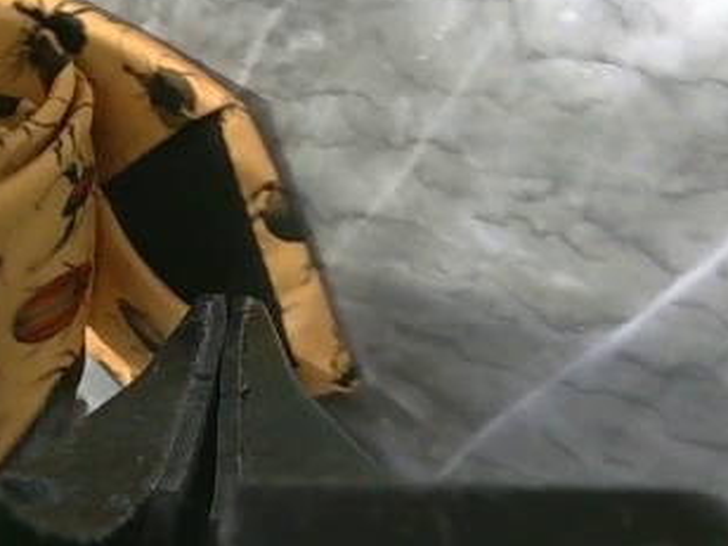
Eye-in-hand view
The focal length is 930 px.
* **point x=273, y=466 camera depth:** 0.08m
* **lens-to-point x=121, y=239 distance:** 0.18m
* **point x=556, y=171 range from camera:** 0.14m
* **point x=606, y=112 vs point x=381, y=504 closest:** point x=381, y=504
* **point x=98, y=282 depth estimate:** 0.19m
* **lens-to-point x=379, y=403 distance:** 0.17m
